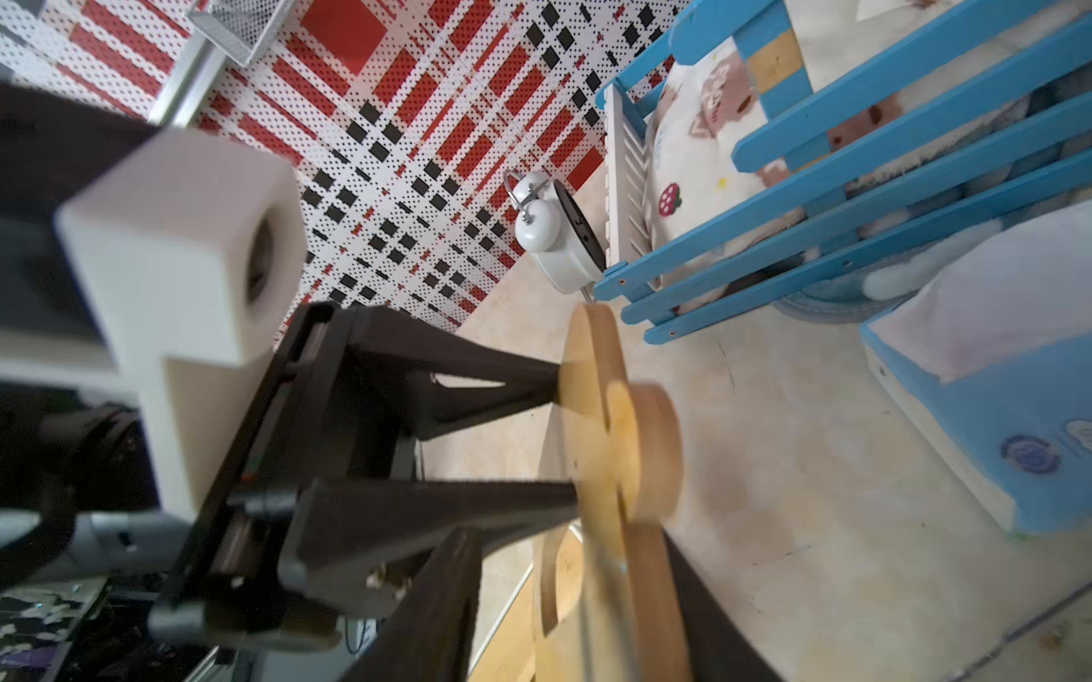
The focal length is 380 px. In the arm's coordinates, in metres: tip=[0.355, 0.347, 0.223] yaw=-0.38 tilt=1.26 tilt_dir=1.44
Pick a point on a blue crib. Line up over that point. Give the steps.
Blue crib: pixel (802, 112)
Spot straight below the gripper: (774, 633)
Offset right in the picture ≈ 0.118 m
Offset up in the picture ≈ 0.185 m
Picture right, in the arm's axes = (cos(yaw), sin(yaw)) = (cos(-0.38), sin(-0.38)) = (0.929, -0.371)
Picture up, in the arm's axes = (-sin(yaw), cos(yaw)) = (0.371, 0.929)
Move = offset right × picture right + offset up × picture up = 0.118 × (0.929, -0.371) + 0.185 × (0.371, 0.929) = (0.178, 0.128) m
New position = tip + move = (0.355, 0.347) + (0.178, 0.128) = (0.533, 0.475) m
Distance to move = √(0.178² + 0.128²) = 0.219 m
Lined up before moving (within 0.02 m)? 0.219 ≥ 0.02, so no
